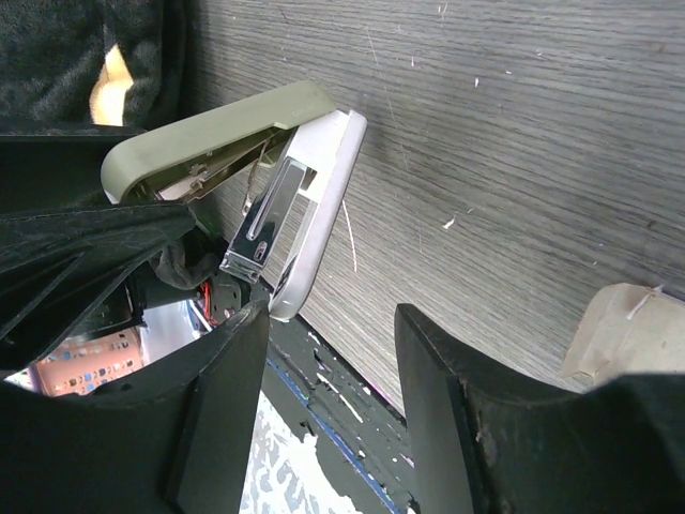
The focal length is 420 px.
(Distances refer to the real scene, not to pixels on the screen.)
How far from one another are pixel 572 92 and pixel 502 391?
110 mm

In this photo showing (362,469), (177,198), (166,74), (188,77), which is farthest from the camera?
(188,77)

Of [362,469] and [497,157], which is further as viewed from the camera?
[362,469]

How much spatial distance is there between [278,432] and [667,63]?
1.143 ft

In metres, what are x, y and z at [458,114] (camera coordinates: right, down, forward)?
(0.049, -0.060, 0.169)

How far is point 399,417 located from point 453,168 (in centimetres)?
14.2

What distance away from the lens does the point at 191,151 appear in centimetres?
14.6

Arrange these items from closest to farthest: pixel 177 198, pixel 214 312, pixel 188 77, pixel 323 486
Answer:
pixel 177 198
pixel 323 486
pixel 188 77
pixel 214 312

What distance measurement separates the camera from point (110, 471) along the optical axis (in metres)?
0.052

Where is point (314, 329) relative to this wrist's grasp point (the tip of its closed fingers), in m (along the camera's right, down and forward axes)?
(-0.013, 0.029, 0.142)

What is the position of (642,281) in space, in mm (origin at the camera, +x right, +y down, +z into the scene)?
(95, 6, 129)

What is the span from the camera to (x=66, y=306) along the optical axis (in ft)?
0.475

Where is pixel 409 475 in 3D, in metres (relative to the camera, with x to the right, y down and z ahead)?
(0.041, 0.122, 0.238)

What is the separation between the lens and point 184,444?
0.069 metres

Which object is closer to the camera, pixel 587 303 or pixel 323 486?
pixel 587 303

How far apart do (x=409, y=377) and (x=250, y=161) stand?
109 mm

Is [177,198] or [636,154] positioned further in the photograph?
[177,198]

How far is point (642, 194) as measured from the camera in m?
0.125

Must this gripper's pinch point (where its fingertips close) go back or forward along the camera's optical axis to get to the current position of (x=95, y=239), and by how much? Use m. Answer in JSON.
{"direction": "back", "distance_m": 0.022}

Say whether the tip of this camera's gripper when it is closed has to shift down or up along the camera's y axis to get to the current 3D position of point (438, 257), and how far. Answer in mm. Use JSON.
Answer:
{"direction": "up", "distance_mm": 20}

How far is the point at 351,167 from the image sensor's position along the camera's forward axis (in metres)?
0.175

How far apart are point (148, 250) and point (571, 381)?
16.2cm

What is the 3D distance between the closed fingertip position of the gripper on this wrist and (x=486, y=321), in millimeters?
72

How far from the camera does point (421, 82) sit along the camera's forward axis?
0.180 m

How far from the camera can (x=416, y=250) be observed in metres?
0.201

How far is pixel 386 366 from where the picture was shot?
236 mm
